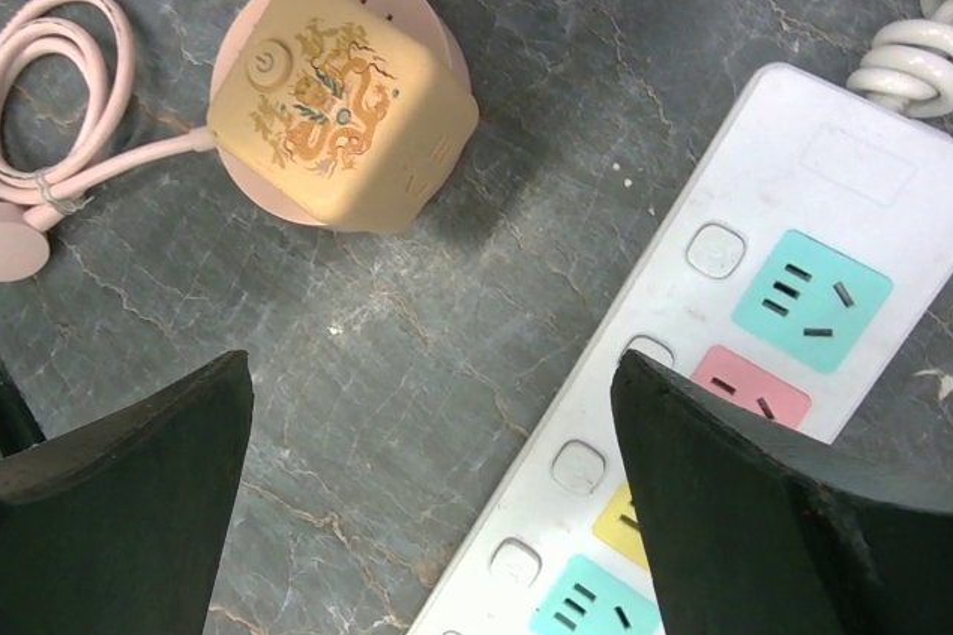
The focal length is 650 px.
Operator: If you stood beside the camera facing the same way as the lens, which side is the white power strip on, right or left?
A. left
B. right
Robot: B
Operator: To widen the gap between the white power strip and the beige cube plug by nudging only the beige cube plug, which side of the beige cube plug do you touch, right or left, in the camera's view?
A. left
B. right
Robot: B
